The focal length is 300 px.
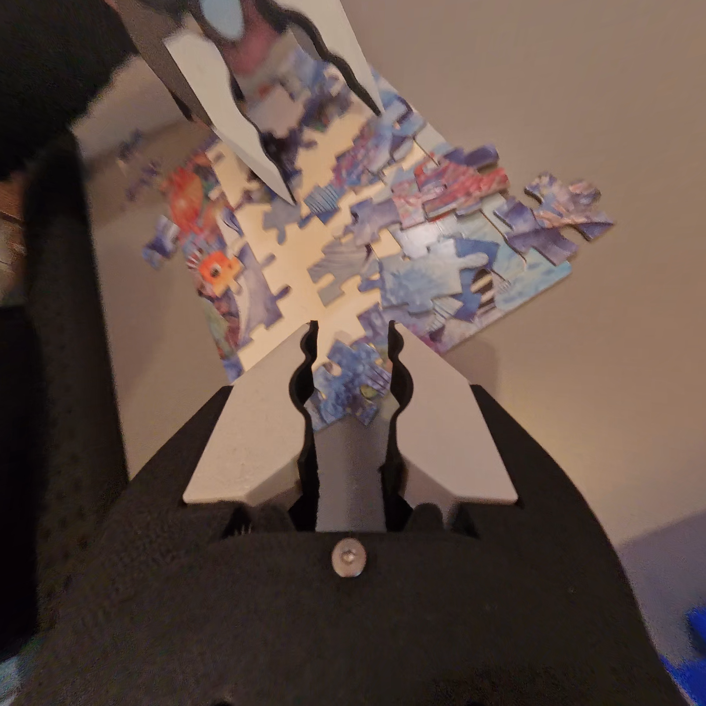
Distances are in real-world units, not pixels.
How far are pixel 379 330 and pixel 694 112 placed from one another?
0.603ft

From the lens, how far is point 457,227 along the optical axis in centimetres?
17.7

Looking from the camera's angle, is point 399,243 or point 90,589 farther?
point 399,243

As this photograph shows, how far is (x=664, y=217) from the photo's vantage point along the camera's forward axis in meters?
0.139

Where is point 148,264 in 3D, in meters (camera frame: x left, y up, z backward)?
(0.200, 0.086, -0.288)

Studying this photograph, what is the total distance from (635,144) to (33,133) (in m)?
0.480

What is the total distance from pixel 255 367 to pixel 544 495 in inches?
3.40

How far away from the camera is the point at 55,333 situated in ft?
0.950

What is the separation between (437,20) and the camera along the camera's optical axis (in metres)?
0.211

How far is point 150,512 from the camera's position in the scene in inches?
2.33

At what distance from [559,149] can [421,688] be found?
0.738 ft

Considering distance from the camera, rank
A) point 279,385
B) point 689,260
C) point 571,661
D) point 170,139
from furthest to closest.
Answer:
1. point 170,139
2. point 689,260
3. point 279,385
4. point 571,661

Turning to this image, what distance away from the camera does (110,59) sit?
10.16 inches

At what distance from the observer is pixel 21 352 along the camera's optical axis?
280 mm

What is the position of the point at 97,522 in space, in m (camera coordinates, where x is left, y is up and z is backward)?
(0.191, -0.126, -0.221)

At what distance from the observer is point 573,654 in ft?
0.131

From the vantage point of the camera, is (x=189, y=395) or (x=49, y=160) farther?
(x=49, y=160)

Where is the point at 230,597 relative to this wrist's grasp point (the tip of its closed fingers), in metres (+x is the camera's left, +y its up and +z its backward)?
(0.019, -0.052, 0.108)

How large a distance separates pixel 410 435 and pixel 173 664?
0.188ft

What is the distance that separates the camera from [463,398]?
0.089 metres

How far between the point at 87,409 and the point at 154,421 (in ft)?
0.212

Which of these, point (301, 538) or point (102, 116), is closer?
point (301, 538)

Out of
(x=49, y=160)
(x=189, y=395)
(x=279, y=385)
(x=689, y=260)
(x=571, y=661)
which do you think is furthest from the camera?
(x=49, y=160)

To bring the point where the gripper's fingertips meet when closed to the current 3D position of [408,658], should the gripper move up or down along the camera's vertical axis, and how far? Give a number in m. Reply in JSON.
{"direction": "down", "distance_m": 0.056}

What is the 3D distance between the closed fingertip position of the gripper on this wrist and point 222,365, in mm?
128

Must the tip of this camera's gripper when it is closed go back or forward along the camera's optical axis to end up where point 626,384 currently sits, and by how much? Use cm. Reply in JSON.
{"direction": "back", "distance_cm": 1.9}

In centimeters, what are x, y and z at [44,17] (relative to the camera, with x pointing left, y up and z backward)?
(23.0, 25.0, -22.0)
